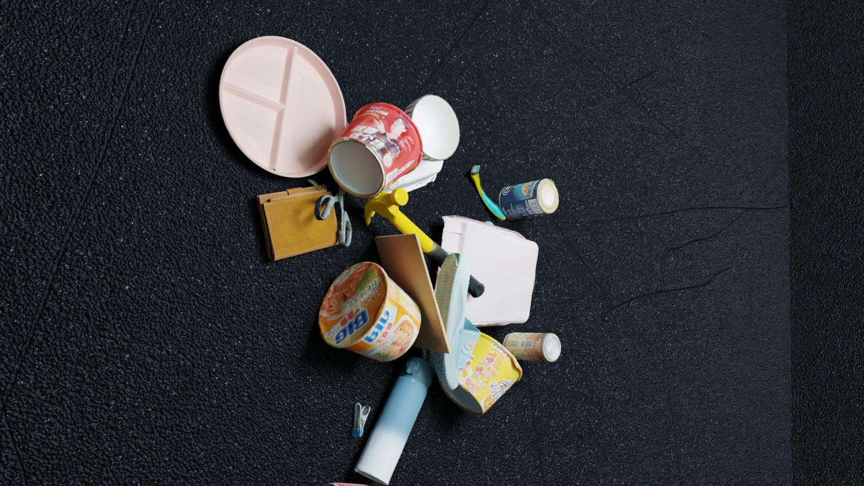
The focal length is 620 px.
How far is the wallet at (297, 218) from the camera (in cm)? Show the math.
Opposite edges: (263, 228), (336, 212)
Actual span across the view: about 12.2 cm
Span in pixels = sqrt((336 - 263)^2 + (228 - 212)^2) = 75 px
Distance from the camera = focal length * actual span / span in pixels = 620 * 12.2 / 75 = 100.9 cm
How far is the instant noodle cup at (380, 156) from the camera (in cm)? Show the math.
Opposite edges: (332, 177), (412, 121)
Actual span across the view: about 16.0 cm
Span in pixels = sqrt((412 - 332)^2 + (177 - 121)^2) = 98 px
Distance from the camera = focal length * actual span / span in pixels = 620 * 16.0 / 98 = 101.2 cm
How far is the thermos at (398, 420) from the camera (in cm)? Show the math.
Opposite edges: (424, 360), (369, 479)
Actual span across the view: about 23.1 cm
Span in pixels = sqrt((424 - 369)^2 + (479 - 360)^2) = 131 px
Distance from the camera = focal length * actual span / span in pixels = 620 * 23.1 / 131 = 109.3 cm
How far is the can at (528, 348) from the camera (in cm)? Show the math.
Opposite edges: (502, 344), (561, 346)
Actual span across the view: about 12.4 cm
Span in pixels = sqrt((561 - 502)^2 + (346 - 344)^2) = 59 px
Distance from the camera = focal length * actual span / span in pixels = 620 * 12.4 / 59 = 130.3 cm
